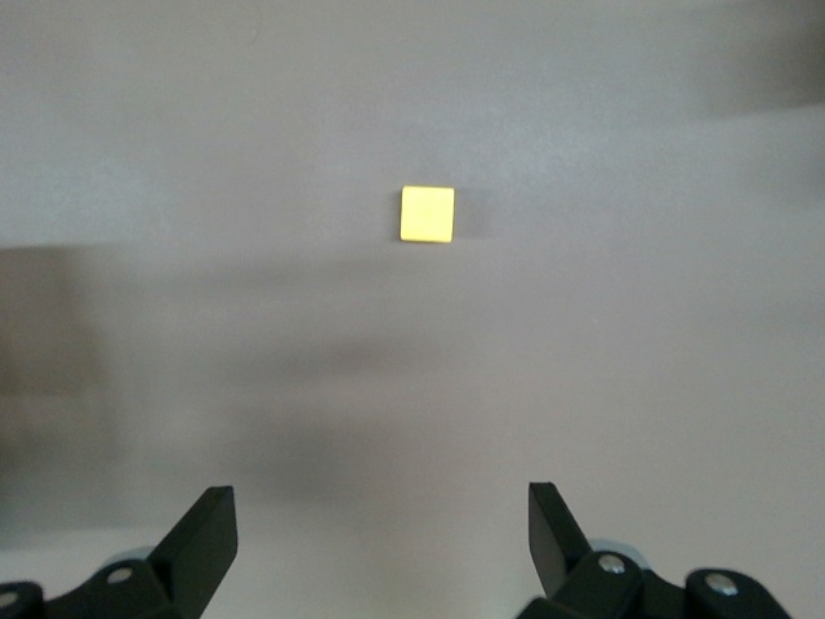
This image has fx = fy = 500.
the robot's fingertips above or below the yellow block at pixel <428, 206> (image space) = below
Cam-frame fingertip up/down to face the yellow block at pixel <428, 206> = up
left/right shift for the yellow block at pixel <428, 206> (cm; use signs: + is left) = -2.7
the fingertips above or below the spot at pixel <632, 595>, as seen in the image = above
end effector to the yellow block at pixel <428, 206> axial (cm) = 33.7
